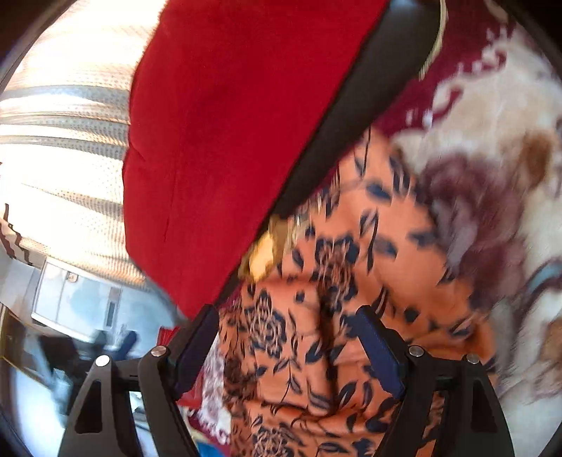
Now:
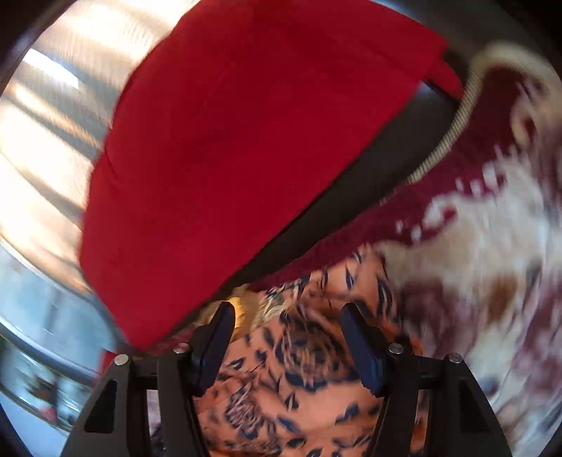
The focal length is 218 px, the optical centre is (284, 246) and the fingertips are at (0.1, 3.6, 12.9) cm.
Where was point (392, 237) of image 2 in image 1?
[404, 127]
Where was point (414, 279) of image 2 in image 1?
[434, 157]
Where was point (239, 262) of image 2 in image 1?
[267, 204]
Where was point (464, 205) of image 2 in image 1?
[469, 82]
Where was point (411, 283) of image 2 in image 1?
[431, 161]
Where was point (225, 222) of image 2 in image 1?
[246, 168]
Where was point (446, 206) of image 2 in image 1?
[452, 88]
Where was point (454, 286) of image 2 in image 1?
[479, 152]
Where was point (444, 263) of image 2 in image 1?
[462, 135]
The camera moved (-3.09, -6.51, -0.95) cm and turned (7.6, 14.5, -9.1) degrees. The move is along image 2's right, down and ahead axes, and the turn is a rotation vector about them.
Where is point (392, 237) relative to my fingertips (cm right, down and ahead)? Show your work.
Same point in image 1: (404, 127)
Lens distortion: too large to triangulate
Depth by eye ≈ 21.8 cm
Right of the camera ≈ 12.0 cm
Down from the camera ≈ -1.0 cm
Offset = (right, down, depth) − fingertips = (12.0, -1.0, 21.8) − (0.1, 3.6, 12.9) = (11.9, -4.6, 8.9) cm
Would closing now pinch that exact spot? no
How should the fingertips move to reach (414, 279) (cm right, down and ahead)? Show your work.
Same point in image 1: (434, 157)
Lens distortion: too large to triangulate
Depth by eye ≈ 17.7 cm
Right of the camera ≈ 12.3 cm
Down from the camera ≈ 3.1 cm
Offset = (right, down, depth) − fingertips = (12.3, 3.1, 17.7) − (0.1, 3.6, 12.9) = (12.2, -0.5, 4.8) cm
Would closing now pinch that exact spot? no
